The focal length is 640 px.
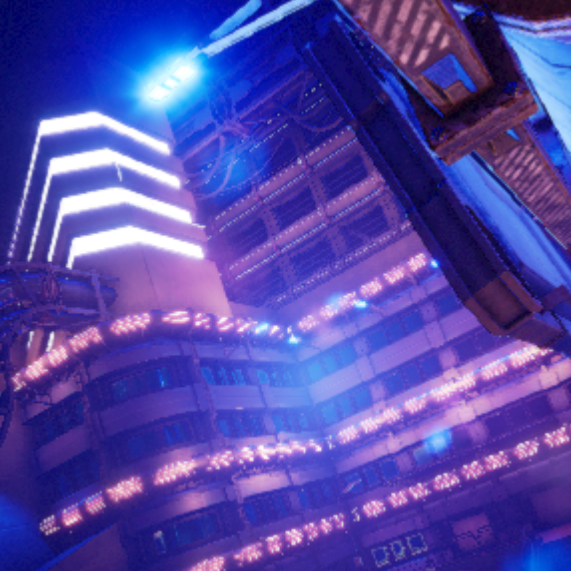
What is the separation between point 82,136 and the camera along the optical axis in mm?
38994

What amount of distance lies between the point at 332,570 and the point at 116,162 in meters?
26.4

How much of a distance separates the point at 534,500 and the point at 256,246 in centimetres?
3129

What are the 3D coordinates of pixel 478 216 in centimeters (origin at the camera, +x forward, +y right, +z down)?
(483, 150, -51)

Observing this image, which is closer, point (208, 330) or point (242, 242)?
point (208, 330)

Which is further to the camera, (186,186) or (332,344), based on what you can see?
(186,186)

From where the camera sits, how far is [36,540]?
32.4 meters

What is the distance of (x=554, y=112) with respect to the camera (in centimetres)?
360

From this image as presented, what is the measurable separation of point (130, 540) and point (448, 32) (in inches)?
1257

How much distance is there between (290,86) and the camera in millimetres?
48397

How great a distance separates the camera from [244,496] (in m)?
31.4

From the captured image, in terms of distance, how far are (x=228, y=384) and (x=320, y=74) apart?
1256 inches

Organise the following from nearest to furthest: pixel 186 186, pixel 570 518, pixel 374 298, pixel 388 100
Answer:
pixel 388 100
pixel 570 518
pixel 374 298
pixel 186 186

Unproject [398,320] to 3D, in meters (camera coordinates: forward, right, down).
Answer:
(38.27, 7.01, 2.24)

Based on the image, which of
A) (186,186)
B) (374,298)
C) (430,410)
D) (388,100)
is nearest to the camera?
(388,100)

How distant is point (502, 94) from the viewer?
6.76 feet

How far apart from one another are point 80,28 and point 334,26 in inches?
3243

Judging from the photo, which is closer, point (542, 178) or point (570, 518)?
point (542, 178)

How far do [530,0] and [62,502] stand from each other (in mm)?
35094

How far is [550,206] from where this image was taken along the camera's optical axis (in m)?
3.17

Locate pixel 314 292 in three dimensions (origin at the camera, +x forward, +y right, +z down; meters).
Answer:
(43.03, 2.17, 0.66)

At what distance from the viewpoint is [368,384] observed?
128ft

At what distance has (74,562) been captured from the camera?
1085 inches
